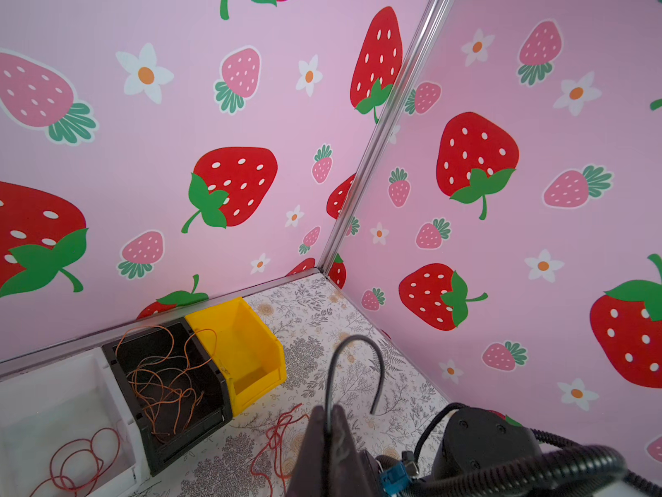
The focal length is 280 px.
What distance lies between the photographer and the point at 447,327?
732mm

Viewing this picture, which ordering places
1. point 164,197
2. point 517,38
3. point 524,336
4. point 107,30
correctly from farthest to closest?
point 524,336 > point 517,38 > point 164,197 > point 107,30

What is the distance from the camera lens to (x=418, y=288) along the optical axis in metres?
0.769

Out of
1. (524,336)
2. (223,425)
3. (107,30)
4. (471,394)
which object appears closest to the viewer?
(107,30)

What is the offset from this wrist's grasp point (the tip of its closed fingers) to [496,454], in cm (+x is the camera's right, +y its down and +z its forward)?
(12.0, 8.2, 10.1)

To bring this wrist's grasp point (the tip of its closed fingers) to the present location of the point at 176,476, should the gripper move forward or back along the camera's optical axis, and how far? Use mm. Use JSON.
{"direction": "forward", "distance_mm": 286}

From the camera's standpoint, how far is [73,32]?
0.306 meters

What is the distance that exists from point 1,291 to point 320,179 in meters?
0.594

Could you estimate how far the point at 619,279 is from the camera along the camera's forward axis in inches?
20.15

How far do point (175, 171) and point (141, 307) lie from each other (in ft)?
0.903

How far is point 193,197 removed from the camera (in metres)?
0.506

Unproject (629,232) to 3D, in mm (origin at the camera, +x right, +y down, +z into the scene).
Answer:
(528, -26, 496)

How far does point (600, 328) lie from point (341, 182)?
2.098ft

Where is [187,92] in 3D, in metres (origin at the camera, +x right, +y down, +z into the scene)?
(-0.208, -0.211, 0.410)

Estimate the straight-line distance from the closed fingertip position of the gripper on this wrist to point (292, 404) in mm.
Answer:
497

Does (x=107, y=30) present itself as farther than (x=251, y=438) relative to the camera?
No

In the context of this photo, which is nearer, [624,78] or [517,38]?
[624,78]

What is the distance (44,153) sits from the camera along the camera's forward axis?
1.110 feet

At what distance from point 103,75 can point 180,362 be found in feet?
1.386

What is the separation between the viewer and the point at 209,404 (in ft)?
1.518

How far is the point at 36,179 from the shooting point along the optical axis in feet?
1.133

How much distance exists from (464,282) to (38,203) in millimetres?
794

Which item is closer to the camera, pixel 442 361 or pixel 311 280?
pixel 442 361

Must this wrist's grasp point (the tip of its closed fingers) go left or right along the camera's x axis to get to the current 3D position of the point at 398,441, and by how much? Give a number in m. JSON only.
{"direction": "right", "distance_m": 0.141}

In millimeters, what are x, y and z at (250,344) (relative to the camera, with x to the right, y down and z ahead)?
(-169, 190, 577)

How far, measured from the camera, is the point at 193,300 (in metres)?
0.642

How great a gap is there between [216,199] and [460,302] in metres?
0.614
